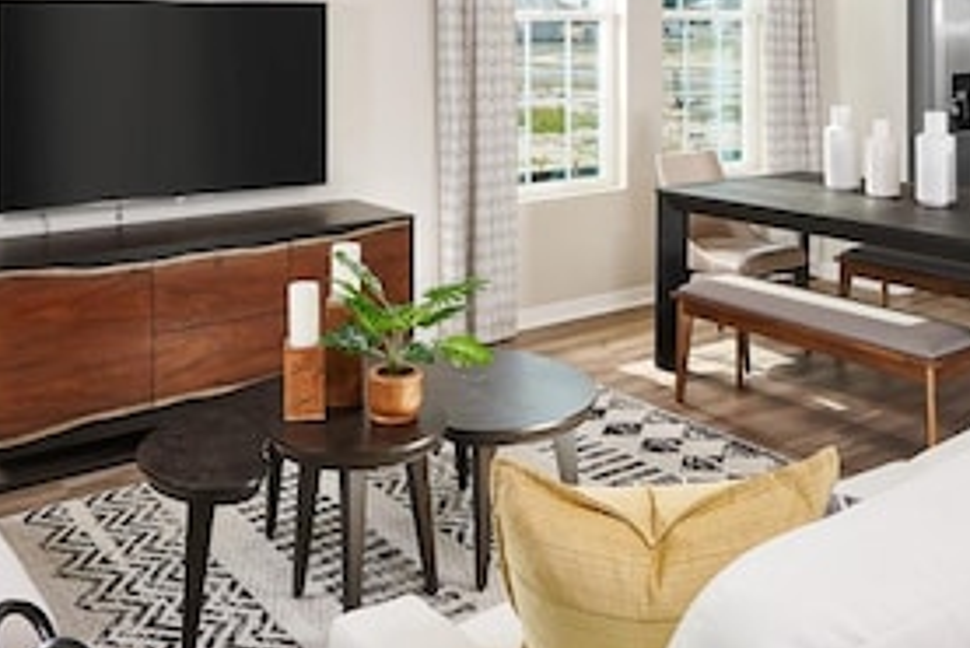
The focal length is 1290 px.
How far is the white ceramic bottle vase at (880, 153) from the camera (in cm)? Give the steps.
Endpoints: (882, 118), (882, 197)
True size ~ 30.2 cm
Size in pixels = 197 - 118 = 79 px
Distance from the camera = focal length * true size / size in pixels = 1290 * 30.2 / 79 = 493.1 cm
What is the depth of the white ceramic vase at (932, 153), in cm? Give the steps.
Endpoints: (935, 109), (934, 207)
True size ~ 35.1 cm
Size in pixels = sqrt((935 - 934)**2 + (207 - 109)**2) = 98 px
Distance from the camera = focal length * true size / size in pixels = 1290 * 35.1 / 98 = 462.0 cm
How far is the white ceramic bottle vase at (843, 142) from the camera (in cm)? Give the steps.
Endpoints: (838, 104), (842, 191)
True size ~ 34.2 cm
Size in pixels = sqrt((842 - 838)**2 + (191 - 104)**2) = 87 px
Distance from the camera = focal length * true size / size in pixels = 1290 * 34.2 / 87 = 507.1 cm
